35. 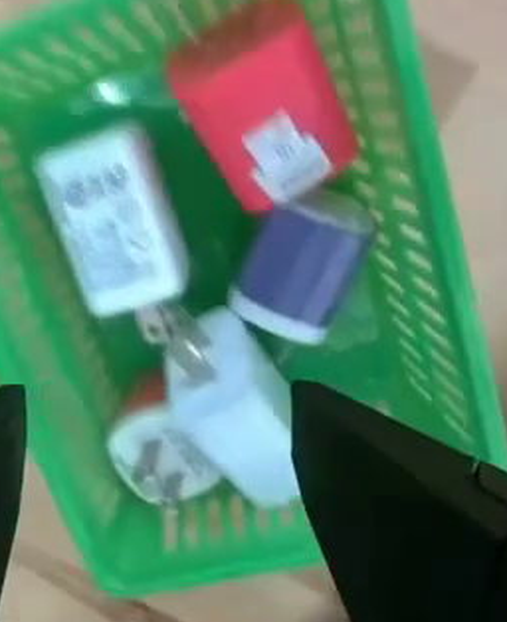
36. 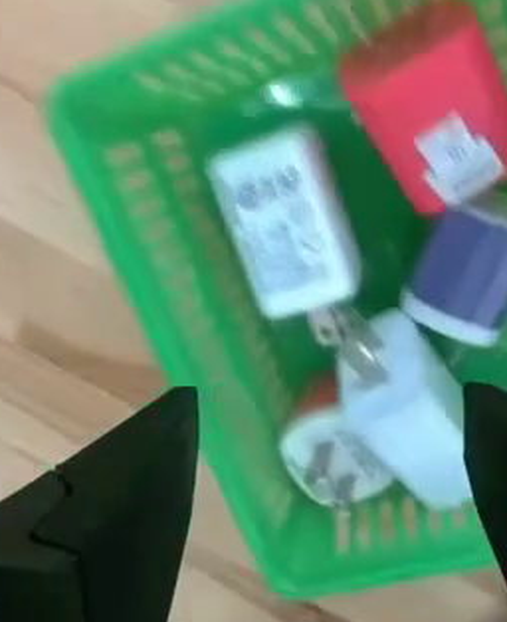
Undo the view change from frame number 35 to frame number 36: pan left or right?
Right
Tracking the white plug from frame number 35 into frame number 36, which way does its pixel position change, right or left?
Right
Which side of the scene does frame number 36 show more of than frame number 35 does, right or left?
Left
